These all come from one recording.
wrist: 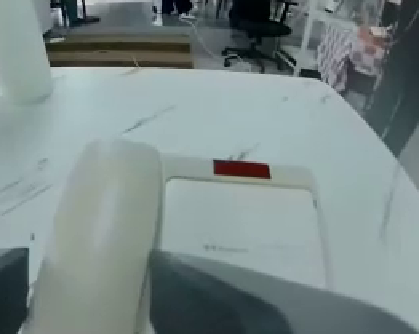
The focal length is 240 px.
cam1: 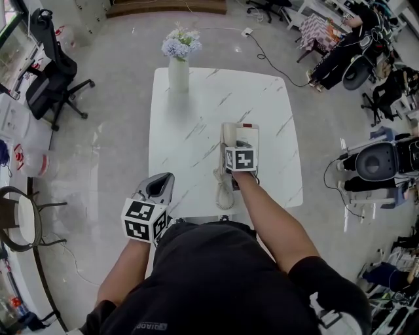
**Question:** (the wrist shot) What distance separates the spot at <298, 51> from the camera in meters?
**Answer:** 2.7

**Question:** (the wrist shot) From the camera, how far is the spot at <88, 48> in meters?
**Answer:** 2.2

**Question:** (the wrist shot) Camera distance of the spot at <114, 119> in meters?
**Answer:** 0.3

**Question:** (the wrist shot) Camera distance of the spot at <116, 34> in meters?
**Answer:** 2.4

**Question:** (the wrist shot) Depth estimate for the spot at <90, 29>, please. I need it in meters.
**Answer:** 2.5

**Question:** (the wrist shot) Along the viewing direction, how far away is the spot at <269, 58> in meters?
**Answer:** 2.8

